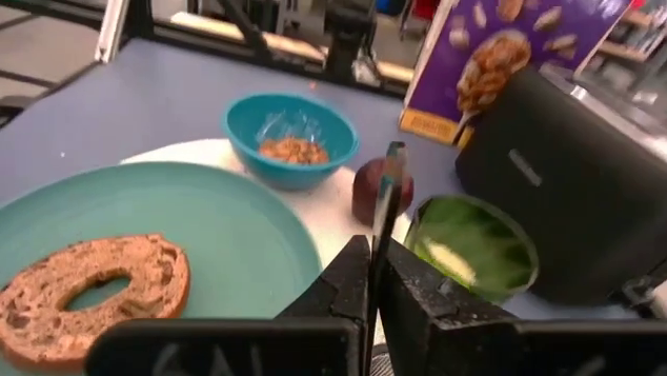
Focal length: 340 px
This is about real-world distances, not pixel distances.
Operator: From point x=442, y=51, how far is point x=603, y=180?
Robot: 28.2cm
Operator: how far between point x=517, y=270 and point x=511, y=180
Robot: 18.4cm
Operator: depth of point x=517, y=270
Robot: 23.5cm
Operator: Identify the one closer to the camera: point x=45, y=131 or point x=425, y=219.
Robot: point x=425, y=219
